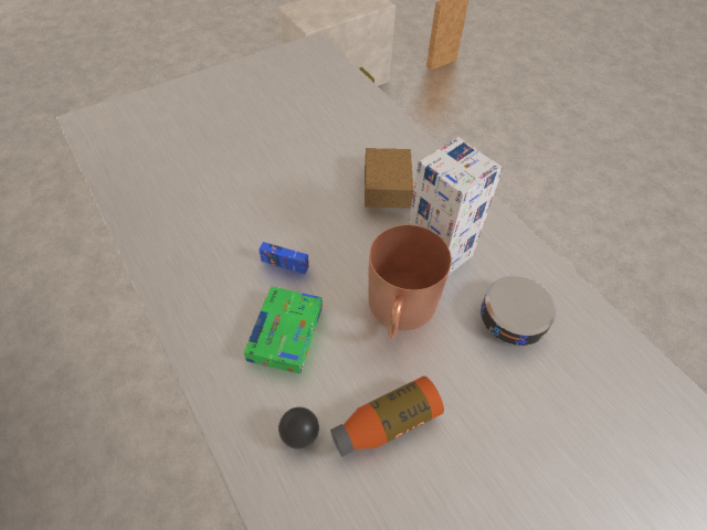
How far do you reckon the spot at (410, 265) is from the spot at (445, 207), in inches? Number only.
4.6
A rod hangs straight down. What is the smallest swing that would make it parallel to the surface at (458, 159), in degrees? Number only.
90
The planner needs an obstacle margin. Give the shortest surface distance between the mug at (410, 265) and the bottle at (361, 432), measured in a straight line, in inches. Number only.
2.1
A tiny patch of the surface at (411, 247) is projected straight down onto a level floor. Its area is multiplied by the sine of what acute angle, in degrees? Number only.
2
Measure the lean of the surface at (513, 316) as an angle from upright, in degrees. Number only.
90
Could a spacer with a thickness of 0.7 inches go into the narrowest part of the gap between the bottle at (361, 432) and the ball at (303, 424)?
no
